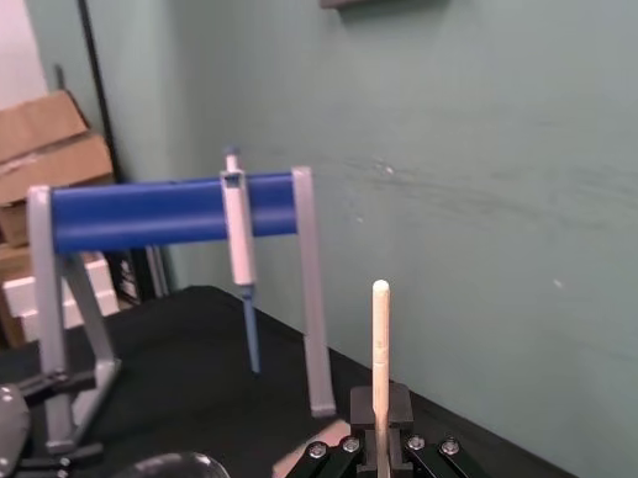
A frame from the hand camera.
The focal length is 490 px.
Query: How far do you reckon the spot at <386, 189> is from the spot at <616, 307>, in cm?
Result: 42.7 centimetres.
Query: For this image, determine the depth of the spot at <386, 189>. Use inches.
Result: 35.4 inches.
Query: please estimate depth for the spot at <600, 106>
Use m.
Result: 0.585 metres.
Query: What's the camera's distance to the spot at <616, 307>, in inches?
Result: 25.0 inches.
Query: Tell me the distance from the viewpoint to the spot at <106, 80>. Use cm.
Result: 182.1 centimetres.
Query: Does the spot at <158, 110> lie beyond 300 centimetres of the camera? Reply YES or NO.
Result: NO.
